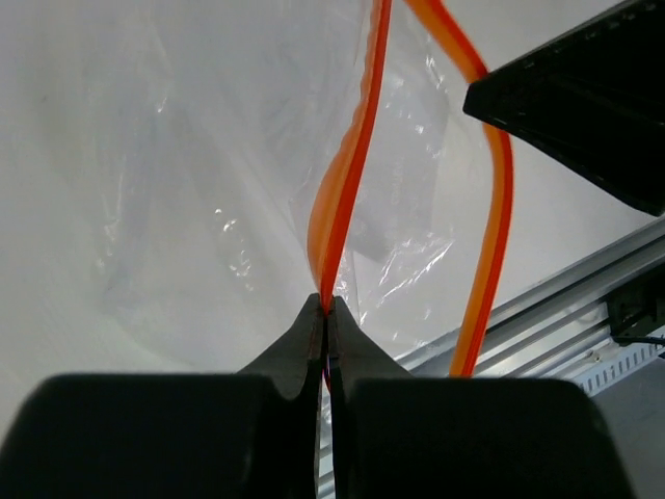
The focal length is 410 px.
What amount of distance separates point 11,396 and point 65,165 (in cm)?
17.5

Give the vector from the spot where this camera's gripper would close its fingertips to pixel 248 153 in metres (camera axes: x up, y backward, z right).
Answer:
(0.092, -0.147, -0.060)

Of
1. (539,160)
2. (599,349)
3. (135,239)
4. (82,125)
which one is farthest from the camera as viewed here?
(599,349)

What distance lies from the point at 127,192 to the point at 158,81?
78 millimetres

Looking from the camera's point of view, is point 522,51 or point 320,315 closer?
point 320,315

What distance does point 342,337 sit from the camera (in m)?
0.10

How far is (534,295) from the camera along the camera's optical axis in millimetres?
405

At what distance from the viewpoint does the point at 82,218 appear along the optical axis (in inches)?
10.90

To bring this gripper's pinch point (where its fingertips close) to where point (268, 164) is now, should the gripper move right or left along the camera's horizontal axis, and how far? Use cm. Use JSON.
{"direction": "left", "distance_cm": 4.7}

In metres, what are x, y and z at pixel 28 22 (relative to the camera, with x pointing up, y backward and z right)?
(0.139, -0.242, -0.184)

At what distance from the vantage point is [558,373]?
0.44 metres

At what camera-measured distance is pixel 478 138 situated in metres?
0.34

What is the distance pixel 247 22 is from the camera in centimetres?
27.3

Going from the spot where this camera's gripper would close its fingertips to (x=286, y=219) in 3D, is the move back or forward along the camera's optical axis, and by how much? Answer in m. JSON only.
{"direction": "forward", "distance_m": 0.167}

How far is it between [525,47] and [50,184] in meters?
0.38

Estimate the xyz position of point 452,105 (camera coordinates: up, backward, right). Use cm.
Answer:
(12.0, -32.9, 9.7)

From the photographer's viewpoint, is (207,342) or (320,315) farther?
(207,342)

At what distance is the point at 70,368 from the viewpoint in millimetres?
300

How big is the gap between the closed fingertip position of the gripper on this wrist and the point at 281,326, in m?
0.20

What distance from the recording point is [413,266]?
0.36 meters

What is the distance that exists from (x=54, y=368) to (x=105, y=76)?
21.2cm

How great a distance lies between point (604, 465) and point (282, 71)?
0.989ft

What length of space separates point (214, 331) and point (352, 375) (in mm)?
267

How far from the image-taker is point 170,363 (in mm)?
320

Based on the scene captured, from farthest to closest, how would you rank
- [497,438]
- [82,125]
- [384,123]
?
1. [384,123]
2. [82,125]
3. [497,438]

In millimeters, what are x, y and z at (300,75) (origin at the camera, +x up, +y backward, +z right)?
(129, -292, -24)
